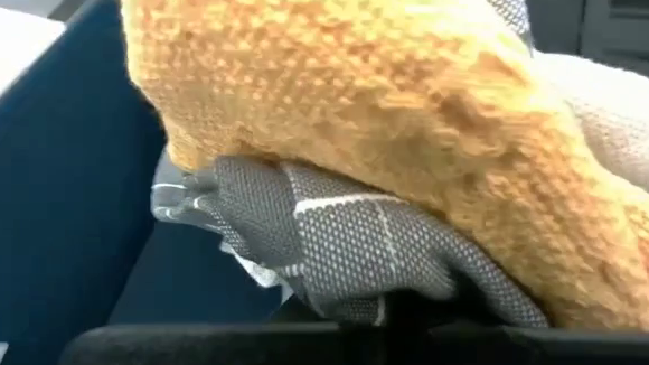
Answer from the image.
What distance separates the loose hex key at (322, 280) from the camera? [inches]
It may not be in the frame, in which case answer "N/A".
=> N/A
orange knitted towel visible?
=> yes
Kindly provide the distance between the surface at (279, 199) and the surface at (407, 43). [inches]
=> I get 1.5in.
